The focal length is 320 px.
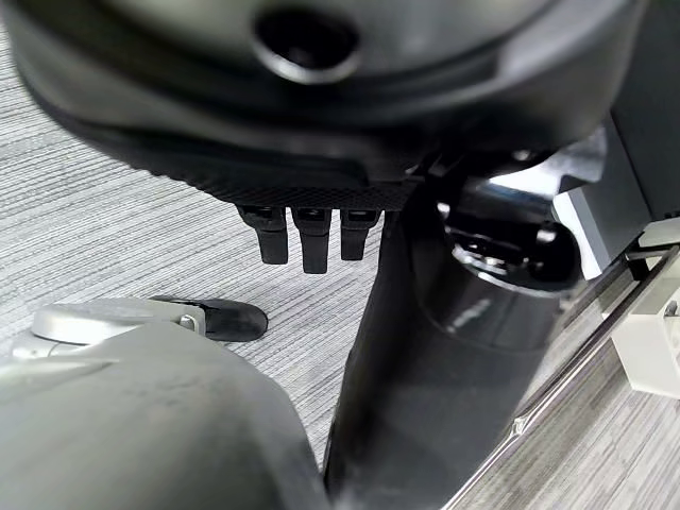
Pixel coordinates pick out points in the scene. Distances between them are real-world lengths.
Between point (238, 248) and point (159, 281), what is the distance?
14.3cm

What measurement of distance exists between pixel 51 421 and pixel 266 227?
136 millimetres

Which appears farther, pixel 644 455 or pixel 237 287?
pixel 644 455

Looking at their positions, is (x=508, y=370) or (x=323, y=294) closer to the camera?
(x=508, y=370)

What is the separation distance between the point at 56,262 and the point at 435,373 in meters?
0.67

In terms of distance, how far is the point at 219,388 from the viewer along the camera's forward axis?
17.4 cm

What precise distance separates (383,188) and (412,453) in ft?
0.22

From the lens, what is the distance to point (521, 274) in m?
0.06

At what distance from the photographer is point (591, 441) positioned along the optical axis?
93.1cm

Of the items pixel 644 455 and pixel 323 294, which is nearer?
pixel 323 294

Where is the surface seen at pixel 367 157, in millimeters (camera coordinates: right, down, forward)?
(2, -22, 64)

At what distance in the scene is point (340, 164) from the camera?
0.07 metres

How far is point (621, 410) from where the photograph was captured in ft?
3.25

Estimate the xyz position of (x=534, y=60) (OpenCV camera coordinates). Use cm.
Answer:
(2.6, -2.9, 4.6)

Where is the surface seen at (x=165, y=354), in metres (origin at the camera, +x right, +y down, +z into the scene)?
(-0.122, 0.056, 0.208)

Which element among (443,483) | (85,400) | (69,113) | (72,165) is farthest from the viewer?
(72,165)

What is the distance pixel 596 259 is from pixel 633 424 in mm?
674

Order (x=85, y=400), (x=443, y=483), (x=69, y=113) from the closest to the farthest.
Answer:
(x=69, y=113) → (x=443, y=483) → (x=85, y=400)

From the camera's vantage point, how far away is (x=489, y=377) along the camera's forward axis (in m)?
0.07

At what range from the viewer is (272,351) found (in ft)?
2.07

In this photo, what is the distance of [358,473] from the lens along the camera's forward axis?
0.303 ft

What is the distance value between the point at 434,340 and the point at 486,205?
0.102 ft

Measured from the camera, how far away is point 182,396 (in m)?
0.17
